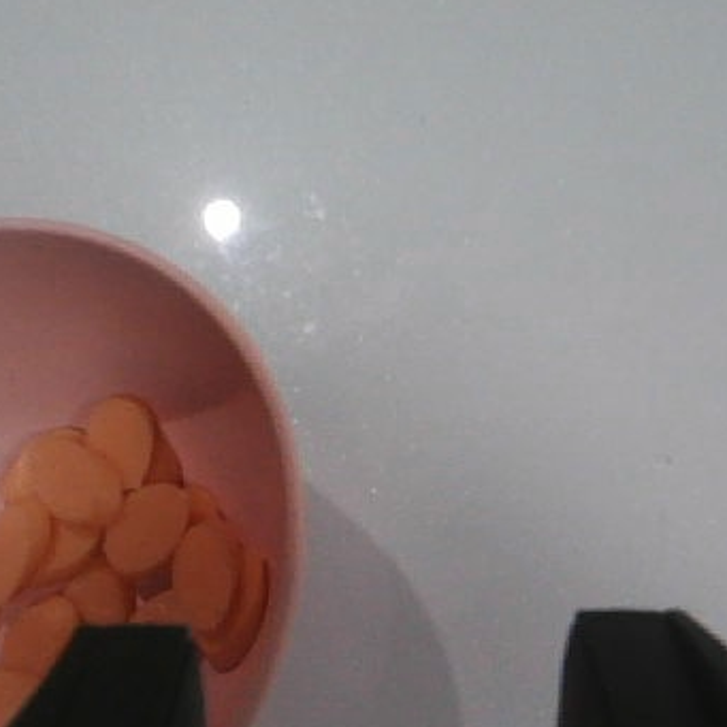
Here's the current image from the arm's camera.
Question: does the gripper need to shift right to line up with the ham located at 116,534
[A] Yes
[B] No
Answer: [B]

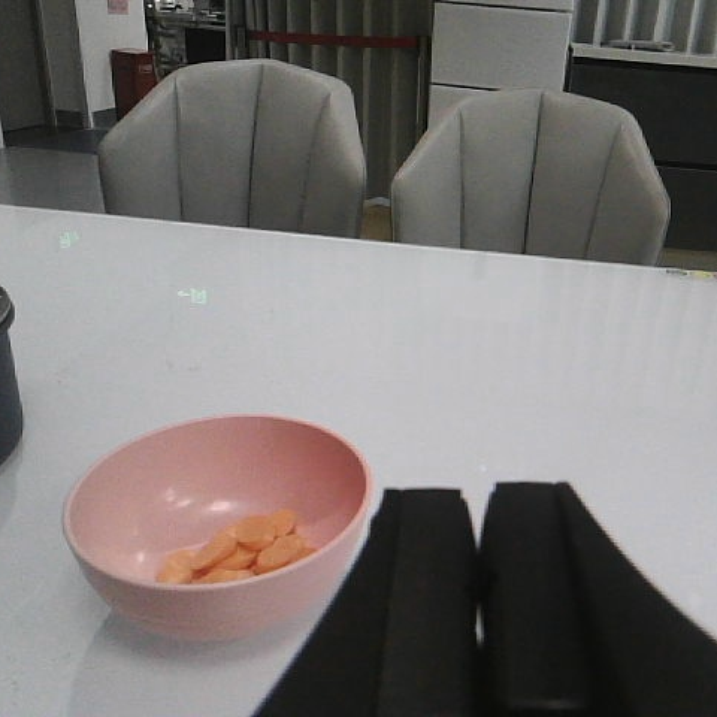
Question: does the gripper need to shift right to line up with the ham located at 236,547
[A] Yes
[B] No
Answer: [B]

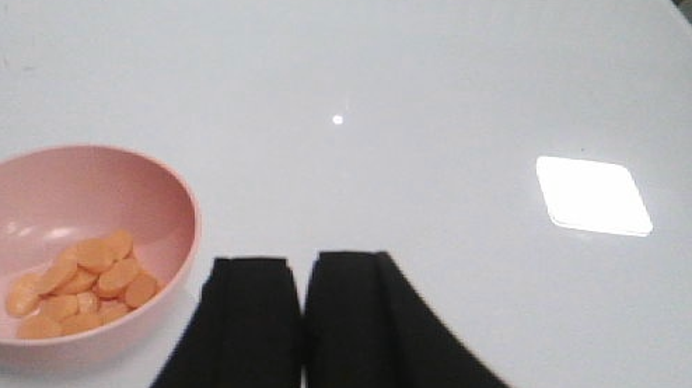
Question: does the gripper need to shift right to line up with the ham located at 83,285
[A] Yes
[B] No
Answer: [B]

